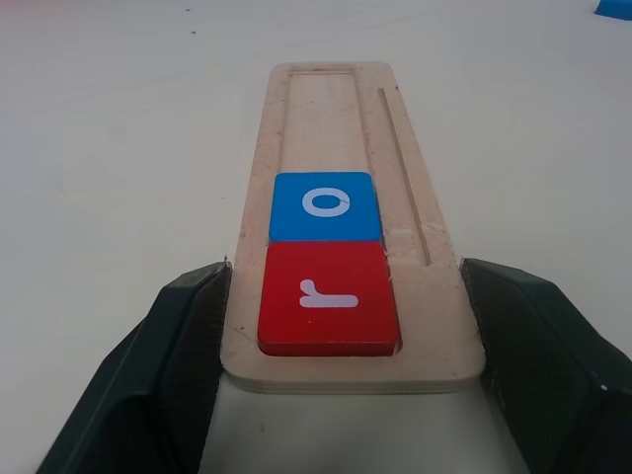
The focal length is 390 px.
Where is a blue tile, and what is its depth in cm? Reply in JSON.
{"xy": [317, 206], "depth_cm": 11.6}
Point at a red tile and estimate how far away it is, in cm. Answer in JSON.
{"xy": [348, 318], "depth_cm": 8.9}
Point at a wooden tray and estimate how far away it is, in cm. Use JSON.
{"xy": [332, 116], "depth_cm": 16.4}
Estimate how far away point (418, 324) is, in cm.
9.2
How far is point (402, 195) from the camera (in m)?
0.126
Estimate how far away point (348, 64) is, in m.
0.196
